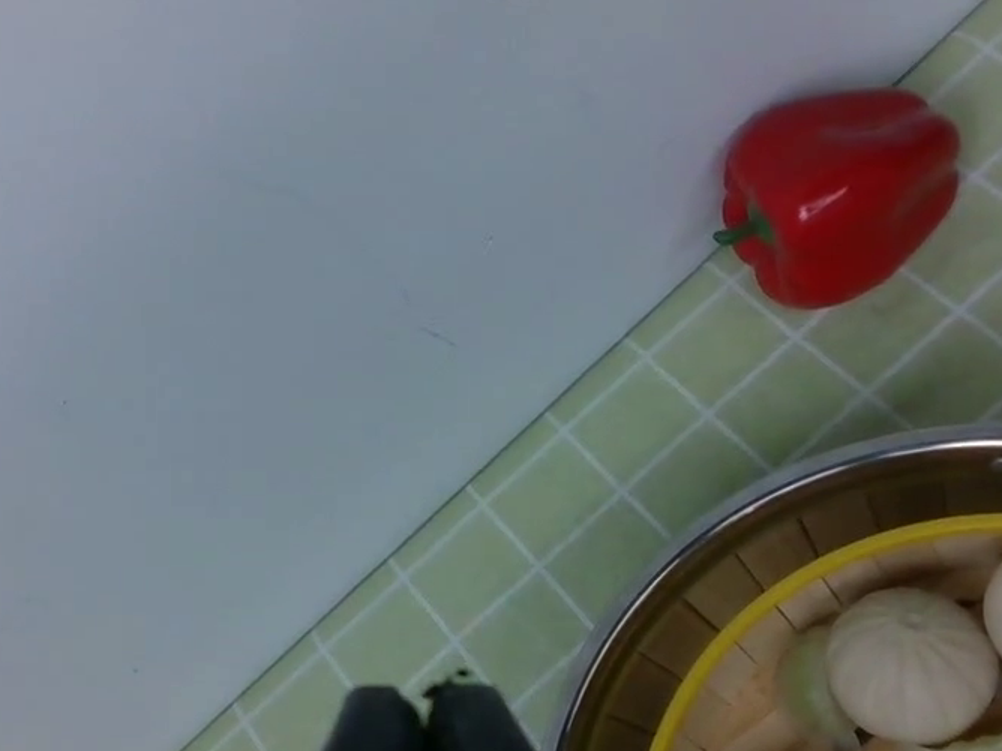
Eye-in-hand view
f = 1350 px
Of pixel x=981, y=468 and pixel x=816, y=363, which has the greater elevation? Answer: Pixel x=981, y=468
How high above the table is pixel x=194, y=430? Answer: 18.1 centimeters
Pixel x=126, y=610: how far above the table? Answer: 12.9 centimeters
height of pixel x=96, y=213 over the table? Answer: 27.3 centimeters
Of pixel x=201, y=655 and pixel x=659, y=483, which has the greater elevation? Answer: Pixel x=201, y=655
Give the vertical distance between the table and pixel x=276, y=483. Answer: 12.7 centimeters
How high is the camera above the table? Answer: 50.2 centimeters
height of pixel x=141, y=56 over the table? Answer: 30.0 centimeters
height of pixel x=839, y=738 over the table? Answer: 4.3 centimeters
